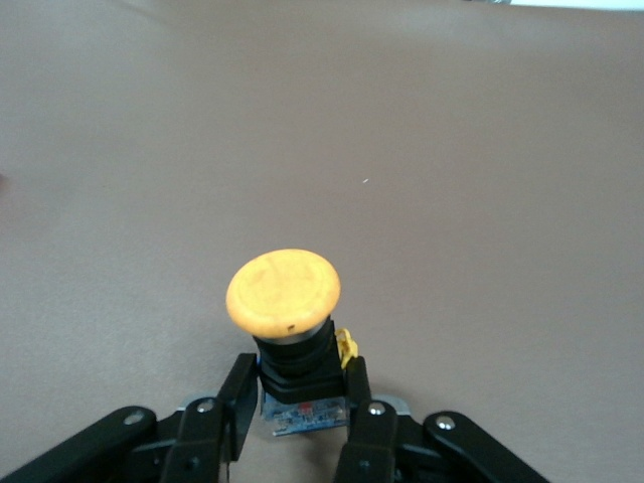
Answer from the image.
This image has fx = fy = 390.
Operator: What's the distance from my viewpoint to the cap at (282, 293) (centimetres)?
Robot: Approximately 12.3 cm.
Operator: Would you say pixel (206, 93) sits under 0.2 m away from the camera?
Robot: no
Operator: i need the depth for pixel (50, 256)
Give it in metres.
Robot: Close to 0.260 m.
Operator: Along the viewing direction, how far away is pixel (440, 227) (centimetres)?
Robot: About 24.0 cm from the camera.
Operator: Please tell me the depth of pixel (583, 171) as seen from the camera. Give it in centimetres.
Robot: I'd estimate 25.6 cm.
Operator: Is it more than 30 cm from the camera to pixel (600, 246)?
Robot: no
